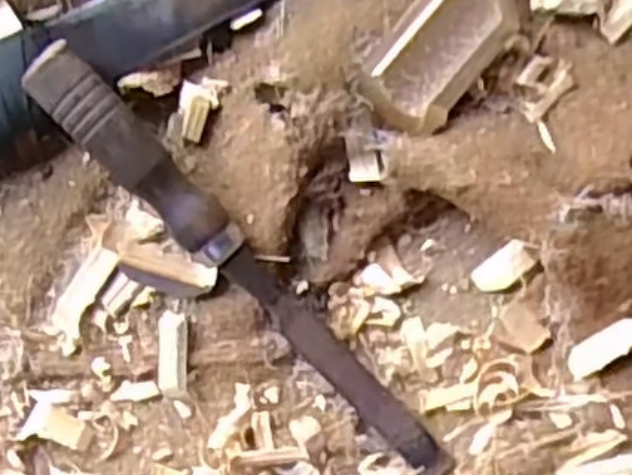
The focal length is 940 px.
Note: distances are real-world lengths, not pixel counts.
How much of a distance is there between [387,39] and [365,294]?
0.355ft

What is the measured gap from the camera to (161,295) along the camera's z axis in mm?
412

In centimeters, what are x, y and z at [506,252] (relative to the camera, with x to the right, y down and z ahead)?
(8.0, 0.7, 41.4)

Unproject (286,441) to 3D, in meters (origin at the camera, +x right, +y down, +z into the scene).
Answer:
(-0.014, 0.092, 0.416)

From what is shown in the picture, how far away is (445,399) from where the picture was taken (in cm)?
41.8

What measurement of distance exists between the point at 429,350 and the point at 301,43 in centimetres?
14.3

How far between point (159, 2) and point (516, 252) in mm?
183

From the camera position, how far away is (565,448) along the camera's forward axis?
16.40 inches

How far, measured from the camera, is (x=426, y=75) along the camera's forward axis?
0.388 m

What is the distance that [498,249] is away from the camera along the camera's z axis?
1.363 ft

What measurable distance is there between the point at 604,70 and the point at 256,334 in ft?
0.587

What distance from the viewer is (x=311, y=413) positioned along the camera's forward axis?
41.6cm

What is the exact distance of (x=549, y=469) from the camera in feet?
1.365

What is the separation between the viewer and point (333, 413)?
0.415 metres

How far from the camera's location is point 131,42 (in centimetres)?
39.4

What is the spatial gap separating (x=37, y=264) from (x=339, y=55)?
16.0 centimetres

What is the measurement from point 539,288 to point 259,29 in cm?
16.0

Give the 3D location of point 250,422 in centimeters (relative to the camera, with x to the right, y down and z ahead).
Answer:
(-3.0, 8.3, 41.5)
